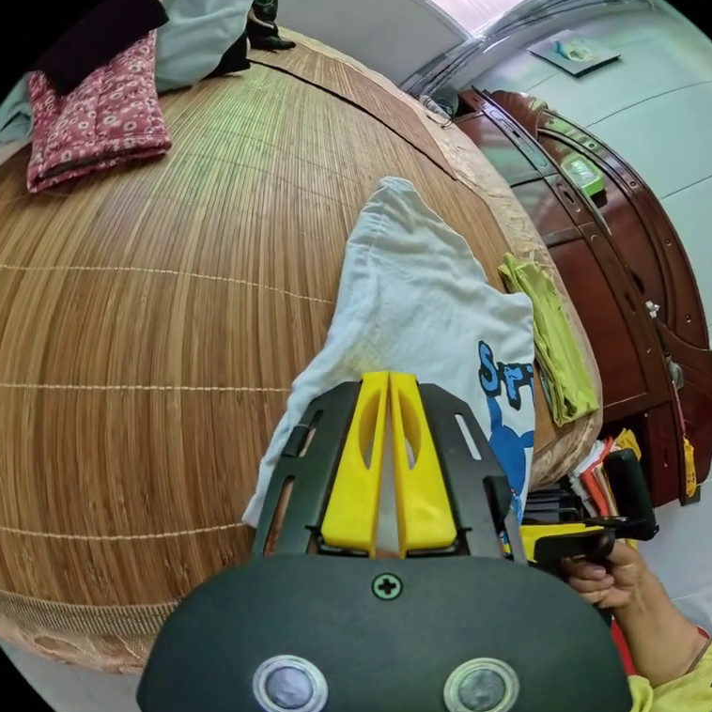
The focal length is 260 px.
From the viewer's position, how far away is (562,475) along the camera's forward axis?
0.621m

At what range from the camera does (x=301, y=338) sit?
0.216 m

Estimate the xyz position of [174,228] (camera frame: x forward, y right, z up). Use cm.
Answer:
(18.3, -15.6, 10.9)

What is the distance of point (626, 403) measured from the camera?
0.648 metres

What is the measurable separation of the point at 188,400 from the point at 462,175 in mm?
1211

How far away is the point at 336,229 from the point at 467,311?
0.208 m

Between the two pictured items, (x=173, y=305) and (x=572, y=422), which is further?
(x=572, y=422)

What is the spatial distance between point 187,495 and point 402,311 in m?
0.237

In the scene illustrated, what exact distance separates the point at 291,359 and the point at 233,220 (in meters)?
0.148

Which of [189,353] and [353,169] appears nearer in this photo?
[189,353]

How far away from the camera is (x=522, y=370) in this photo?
0.381 metres

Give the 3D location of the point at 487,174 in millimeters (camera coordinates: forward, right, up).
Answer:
(1069, 631, 952)

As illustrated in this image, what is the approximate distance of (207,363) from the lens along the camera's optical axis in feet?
0.539

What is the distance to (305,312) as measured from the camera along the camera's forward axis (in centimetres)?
22.9

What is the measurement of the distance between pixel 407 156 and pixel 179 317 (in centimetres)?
70.6

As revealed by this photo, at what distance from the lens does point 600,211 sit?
2.837 ft

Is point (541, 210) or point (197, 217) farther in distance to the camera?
point (541, 210)

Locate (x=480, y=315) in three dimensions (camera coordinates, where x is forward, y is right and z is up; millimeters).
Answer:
(374, 189, 66)

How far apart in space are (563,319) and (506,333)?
576mm

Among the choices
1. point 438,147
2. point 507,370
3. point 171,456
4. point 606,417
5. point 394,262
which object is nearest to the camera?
point 171,456

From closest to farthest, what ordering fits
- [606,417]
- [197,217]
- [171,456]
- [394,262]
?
[171,456] → [197,217] → [394,262] → [606,417]

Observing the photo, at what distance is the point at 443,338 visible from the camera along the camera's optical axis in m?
0.292

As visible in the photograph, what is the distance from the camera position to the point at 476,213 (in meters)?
0.764
